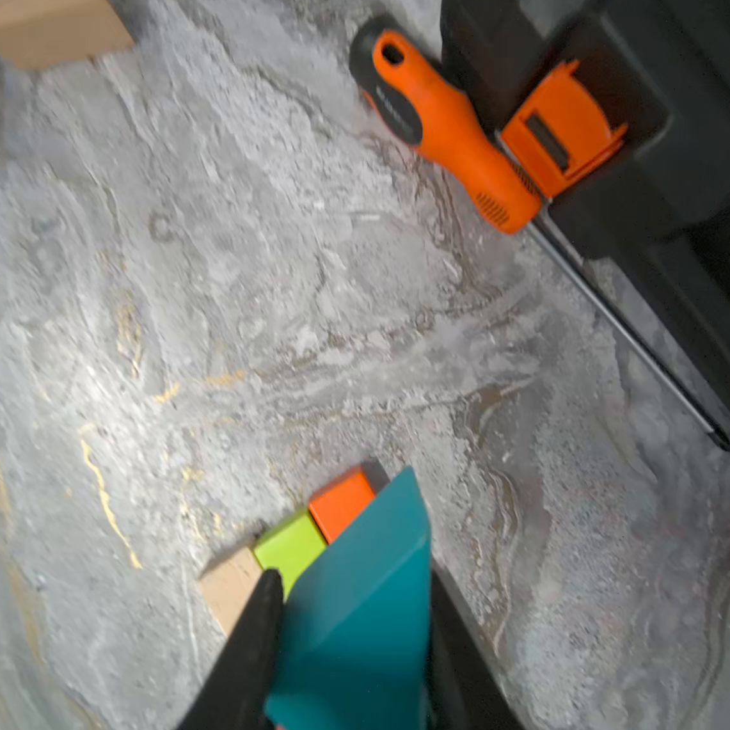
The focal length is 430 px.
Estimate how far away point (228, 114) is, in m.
0.211
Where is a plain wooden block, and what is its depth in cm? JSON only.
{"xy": [48, 22], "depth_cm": 18.4}
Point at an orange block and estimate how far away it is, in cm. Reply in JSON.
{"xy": [347, 496], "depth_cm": 19.8}
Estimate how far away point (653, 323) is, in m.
0.220
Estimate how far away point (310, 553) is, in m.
0.197
